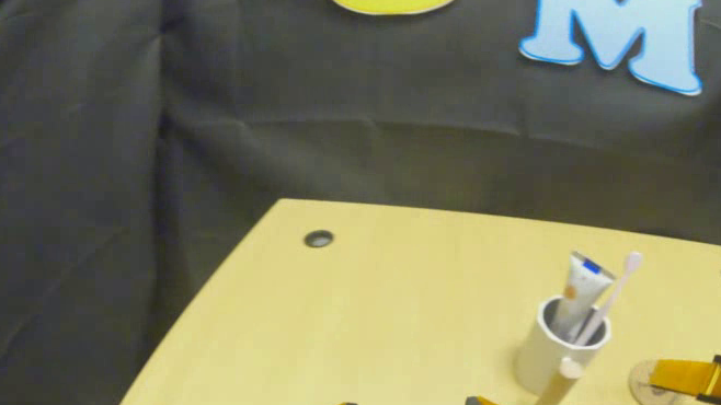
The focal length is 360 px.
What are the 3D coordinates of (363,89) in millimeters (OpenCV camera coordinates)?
(-1, -285, 731)

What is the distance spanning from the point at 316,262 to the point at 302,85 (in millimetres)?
466

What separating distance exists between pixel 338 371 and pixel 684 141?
0.836 metres

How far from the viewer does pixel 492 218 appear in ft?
2.370

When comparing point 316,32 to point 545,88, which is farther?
point 316,32

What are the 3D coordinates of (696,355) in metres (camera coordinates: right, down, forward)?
(0.504, 0.239, 0.285)

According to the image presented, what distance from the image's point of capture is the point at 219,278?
0.569 m

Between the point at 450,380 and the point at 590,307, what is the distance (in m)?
0.188

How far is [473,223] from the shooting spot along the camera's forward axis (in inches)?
27.57

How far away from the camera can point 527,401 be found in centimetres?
29.7

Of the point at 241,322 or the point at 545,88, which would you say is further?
the point at 545,88

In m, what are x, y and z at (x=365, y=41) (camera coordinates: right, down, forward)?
(-0.003, -0.398, 0.677)

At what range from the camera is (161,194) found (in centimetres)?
93.4

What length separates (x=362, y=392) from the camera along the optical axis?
1.110ft

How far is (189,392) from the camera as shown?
339 mm

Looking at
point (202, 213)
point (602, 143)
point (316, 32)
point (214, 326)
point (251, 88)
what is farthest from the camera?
point (202, 213)

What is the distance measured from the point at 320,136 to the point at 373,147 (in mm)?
133

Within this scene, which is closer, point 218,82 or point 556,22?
point 556,22

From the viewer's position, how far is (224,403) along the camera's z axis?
1.068 ft

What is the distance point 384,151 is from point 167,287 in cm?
79.6

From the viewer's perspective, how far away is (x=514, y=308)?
0.452 m

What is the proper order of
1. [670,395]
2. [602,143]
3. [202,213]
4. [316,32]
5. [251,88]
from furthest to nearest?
[202,213] → [251,88] → [316,32] → [602,143] → [670,395]

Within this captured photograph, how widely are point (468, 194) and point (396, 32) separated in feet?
1.449
